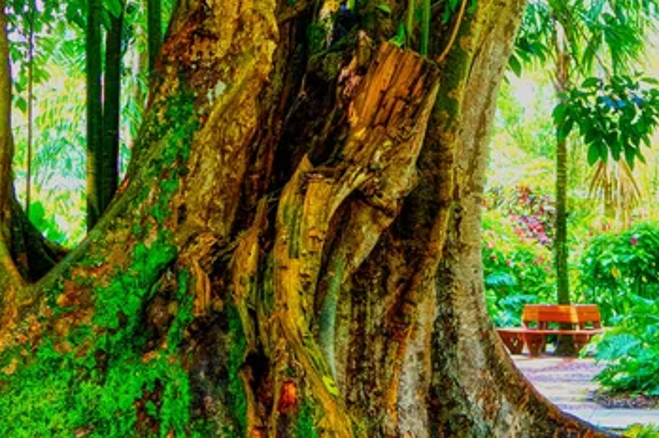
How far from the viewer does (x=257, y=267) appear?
3.92 metres

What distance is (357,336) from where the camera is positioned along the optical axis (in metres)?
5.12

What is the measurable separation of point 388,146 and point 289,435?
1.27 m

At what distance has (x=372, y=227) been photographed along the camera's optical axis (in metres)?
4.64

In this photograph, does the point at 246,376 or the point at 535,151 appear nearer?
the point at 246,376

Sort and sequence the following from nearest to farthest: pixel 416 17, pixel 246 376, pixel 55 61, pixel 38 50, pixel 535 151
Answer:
pixel 246 376 < pixel 416 17 < pixel 38 50 < pixel 55 61 < pixel 535 151

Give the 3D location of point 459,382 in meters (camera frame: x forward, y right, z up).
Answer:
(5.68, 0.66, -0.83)

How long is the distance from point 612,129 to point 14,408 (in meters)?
3.97

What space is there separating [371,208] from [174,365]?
120cm

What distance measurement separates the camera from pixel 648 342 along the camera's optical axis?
13098 mm

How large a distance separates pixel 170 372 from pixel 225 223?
63cm

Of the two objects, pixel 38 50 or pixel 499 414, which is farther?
pixel 38 50

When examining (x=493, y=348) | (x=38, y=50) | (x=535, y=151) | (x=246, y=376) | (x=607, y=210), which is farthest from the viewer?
(x=535, y=151)

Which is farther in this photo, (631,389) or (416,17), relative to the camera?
(631,389)

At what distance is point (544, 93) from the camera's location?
100.0ft

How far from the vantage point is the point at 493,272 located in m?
22.1

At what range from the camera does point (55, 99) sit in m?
16.4

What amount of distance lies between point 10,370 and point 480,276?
290cm

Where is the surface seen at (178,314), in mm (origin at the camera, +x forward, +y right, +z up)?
(3791, -516, -326)

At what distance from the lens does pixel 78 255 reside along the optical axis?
3798 millimetres

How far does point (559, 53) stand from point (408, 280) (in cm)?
1110

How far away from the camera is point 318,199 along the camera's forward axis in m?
4.08

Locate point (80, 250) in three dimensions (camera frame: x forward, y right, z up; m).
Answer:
(3.82, -0.86, -0.11)
